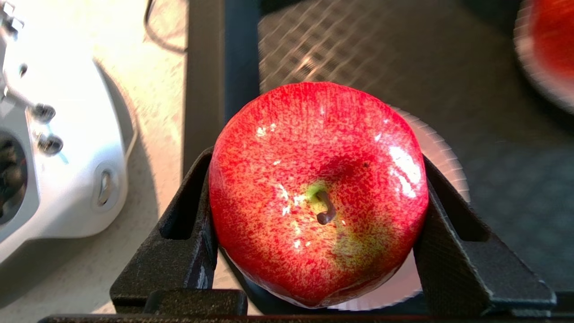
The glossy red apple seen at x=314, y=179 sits 8.0 centimetres from the camera.
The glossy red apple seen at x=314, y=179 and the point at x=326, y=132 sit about 1.3 centimetres from each other.
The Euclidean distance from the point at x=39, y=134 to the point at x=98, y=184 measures 3.8 centimetres.
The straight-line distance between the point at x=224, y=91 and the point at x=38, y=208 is 11.3 centimetres.
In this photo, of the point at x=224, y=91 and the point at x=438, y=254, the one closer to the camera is the point at x=438, y=254.
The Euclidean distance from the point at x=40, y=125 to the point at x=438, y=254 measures 19.2 centimetres.
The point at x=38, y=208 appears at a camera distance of 14.7 centimetres.
